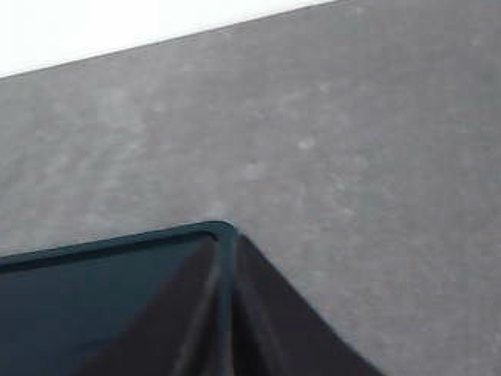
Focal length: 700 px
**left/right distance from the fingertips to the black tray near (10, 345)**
left: 12.4 centimetres

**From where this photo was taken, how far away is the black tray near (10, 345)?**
about 40.8 centimetres

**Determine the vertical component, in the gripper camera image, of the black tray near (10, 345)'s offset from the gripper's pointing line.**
down: 21.3 centimetres

